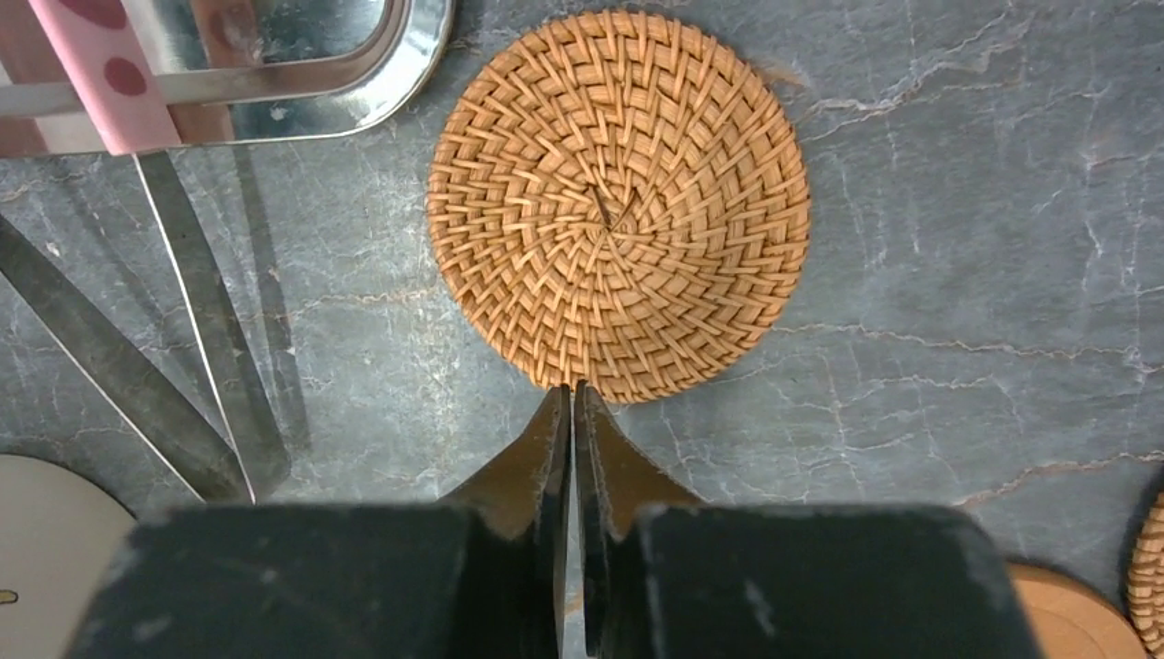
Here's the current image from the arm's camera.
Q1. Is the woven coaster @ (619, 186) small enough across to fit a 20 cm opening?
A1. Yes.

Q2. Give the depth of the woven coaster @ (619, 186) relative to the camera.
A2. 15.2 cm.

